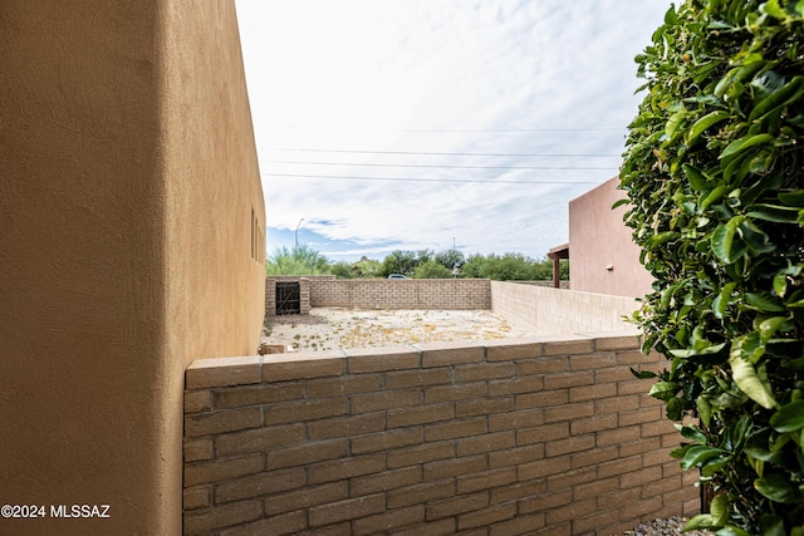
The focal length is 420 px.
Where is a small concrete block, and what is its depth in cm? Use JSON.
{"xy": [303, 365], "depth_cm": 186.7}
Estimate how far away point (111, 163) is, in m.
1.706
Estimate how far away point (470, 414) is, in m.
1.981
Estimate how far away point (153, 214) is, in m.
1.722
